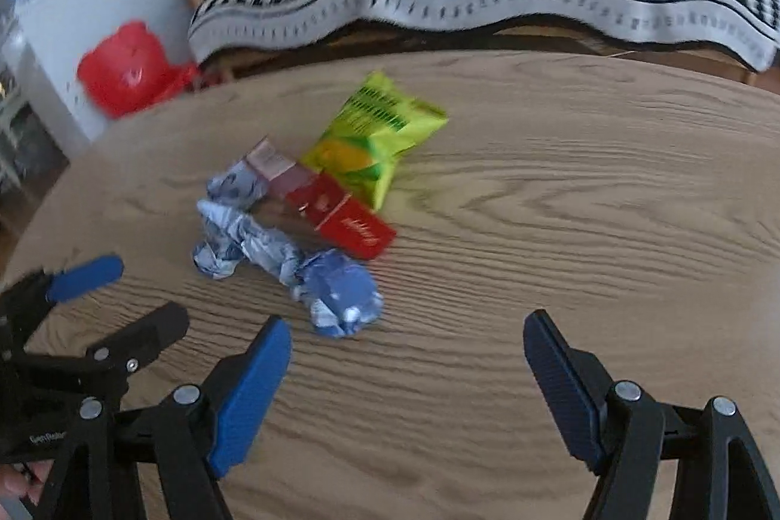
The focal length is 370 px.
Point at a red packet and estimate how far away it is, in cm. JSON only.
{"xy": [322, 201], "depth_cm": 17.0}
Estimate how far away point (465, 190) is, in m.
0.231
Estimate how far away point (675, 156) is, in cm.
21.7
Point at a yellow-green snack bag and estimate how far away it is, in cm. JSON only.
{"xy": [378, 123], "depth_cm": 21.8}
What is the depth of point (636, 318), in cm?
15.8
